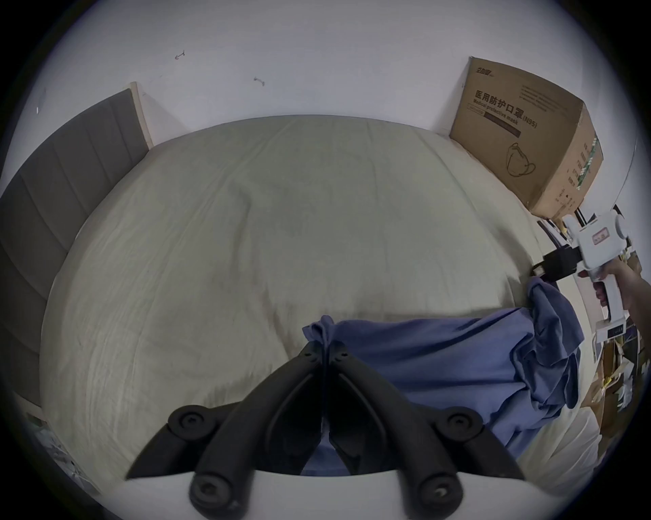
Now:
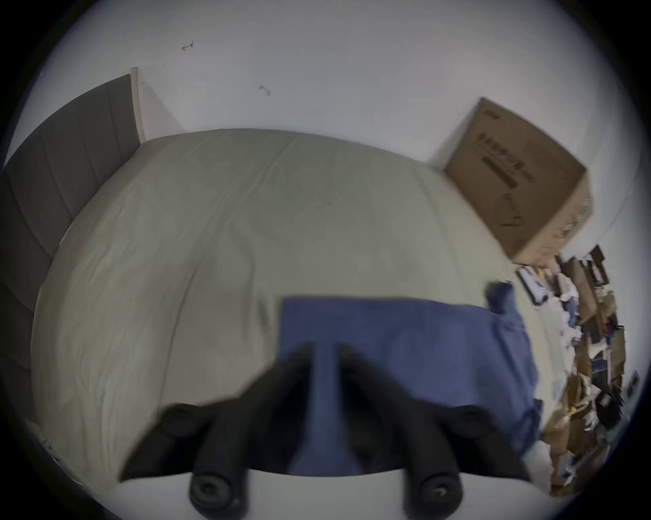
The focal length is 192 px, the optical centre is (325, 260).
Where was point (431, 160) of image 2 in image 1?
[434, 126]
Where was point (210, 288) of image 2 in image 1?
[211, 224]
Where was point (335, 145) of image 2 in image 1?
[334, 119]
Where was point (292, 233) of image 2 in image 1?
[291, 177]
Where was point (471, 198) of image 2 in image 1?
[480, 156]
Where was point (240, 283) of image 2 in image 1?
[240, 216]
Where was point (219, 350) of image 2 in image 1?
[212, 273]
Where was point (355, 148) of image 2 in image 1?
[353, 119]
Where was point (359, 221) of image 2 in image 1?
[358, 165]
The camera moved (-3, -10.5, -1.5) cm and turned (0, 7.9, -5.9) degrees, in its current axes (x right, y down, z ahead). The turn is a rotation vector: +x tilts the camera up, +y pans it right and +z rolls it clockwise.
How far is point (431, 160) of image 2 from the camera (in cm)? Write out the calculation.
In image 1: (434, 126)
Lens distortion: too large to triangulate
Estimated depth ≈ 80.1 cm
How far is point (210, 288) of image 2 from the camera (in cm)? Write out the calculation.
In image 1: (211, 224)
Lens distortion: too large to triangulate
Estimated depth ≈ 22.8 cm
